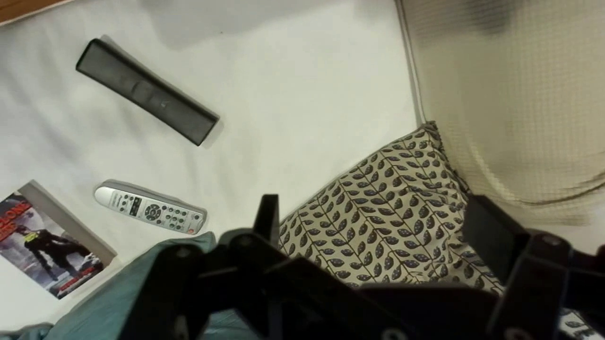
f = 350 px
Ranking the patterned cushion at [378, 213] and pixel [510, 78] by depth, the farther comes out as the patterned cushion at [378, 213].
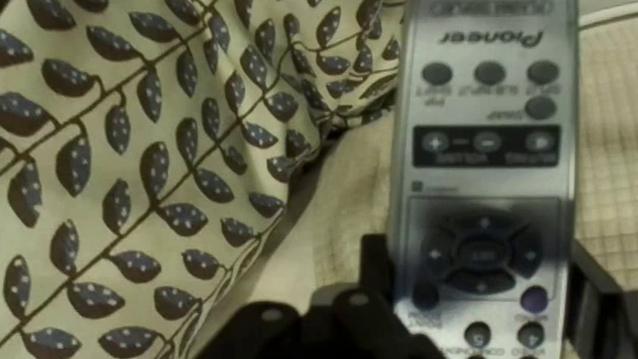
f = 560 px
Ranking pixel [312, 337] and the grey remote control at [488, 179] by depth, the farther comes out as the grey remote control at [488, 179].
